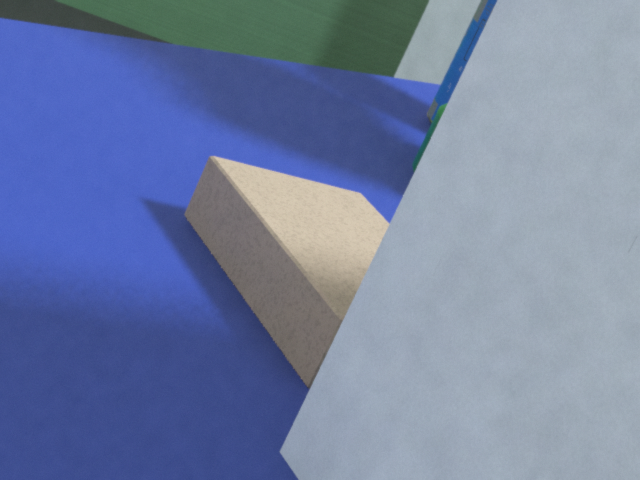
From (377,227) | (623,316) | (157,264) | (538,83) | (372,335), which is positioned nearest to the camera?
(623,316)

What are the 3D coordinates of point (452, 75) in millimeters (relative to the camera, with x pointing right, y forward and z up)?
(68, 734, 84)

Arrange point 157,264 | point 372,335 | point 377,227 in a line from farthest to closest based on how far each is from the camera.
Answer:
point 377,227 > point 157,264 > point 372,335

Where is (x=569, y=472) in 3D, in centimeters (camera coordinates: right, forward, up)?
(4.8, 27.7, -4.5)

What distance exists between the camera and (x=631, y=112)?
0.280 m

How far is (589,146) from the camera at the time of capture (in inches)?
11.32

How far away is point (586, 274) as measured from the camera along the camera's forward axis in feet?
0.926

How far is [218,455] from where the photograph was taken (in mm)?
343

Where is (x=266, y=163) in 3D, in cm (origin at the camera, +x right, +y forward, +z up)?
(-2.1, 57.1, 3.0)

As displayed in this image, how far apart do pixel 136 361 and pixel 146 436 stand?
3.6cm

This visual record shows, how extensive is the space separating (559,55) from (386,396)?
8.6 cm

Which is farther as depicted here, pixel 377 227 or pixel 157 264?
pixel 377 227

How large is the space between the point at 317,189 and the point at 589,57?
0.202m

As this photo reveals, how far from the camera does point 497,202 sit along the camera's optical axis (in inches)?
12.10

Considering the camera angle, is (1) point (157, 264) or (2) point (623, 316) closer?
(2) point (623, 316)

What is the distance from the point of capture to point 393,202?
0.596 metres

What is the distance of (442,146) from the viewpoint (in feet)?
1.070

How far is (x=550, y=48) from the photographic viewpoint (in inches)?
11.89

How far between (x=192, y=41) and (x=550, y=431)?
3.457 meters

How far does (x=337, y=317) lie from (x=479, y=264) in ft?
0.292

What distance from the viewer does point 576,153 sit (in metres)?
0.290

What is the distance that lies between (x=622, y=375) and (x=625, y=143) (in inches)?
1.79

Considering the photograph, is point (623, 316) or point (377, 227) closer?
point (623, 316)
